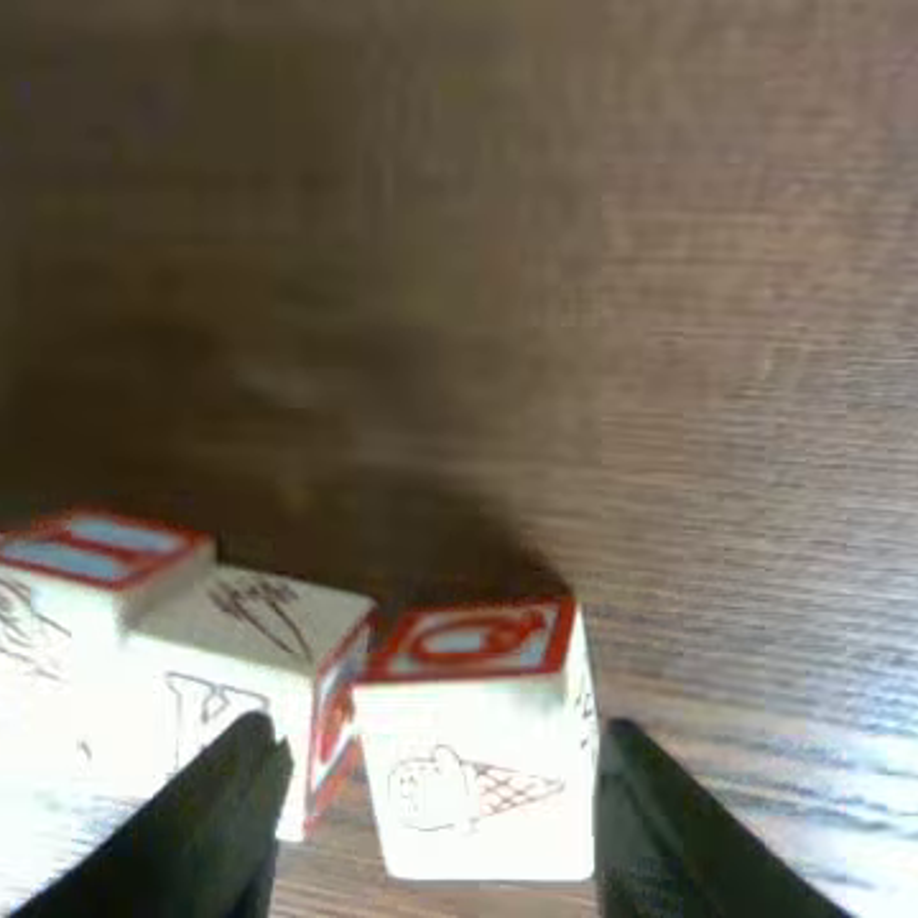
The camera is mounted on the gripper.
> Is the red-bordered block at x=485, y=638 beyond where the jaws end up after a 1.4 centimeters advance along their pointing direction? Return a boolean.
True
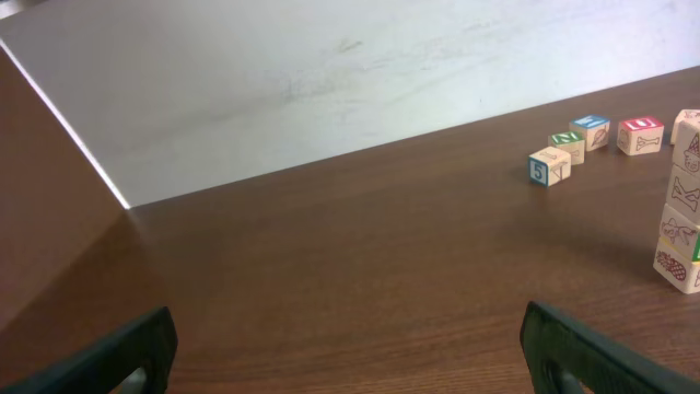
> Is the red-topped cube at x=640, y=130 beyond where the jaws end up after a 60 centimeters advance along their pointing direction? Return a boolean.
False
